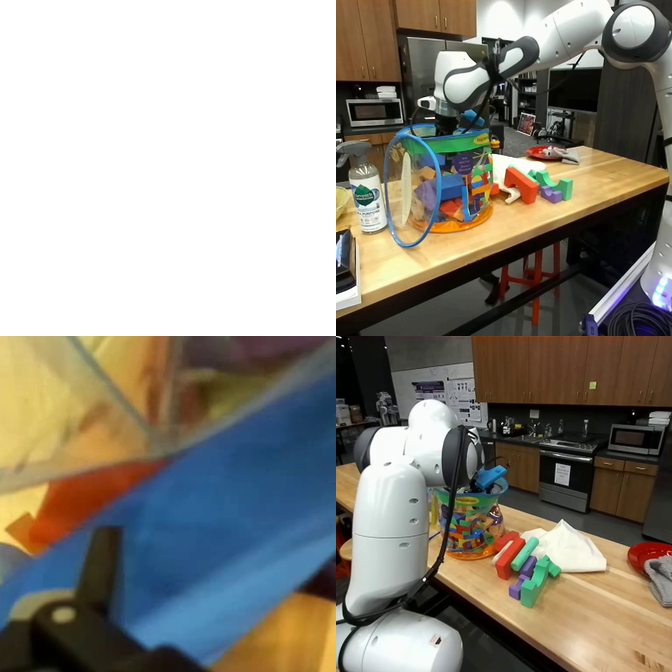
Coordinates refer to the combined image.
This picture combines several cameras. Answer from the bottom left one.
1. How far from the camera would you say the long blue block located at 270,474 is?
15.9 cm
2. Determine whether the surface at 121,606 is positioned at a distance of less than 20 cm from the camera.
yes
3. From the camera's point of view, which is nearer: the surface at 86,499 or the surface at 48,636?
the surface at 48,636
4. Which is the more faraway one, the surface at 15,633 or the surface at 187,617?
the surface at 187,617
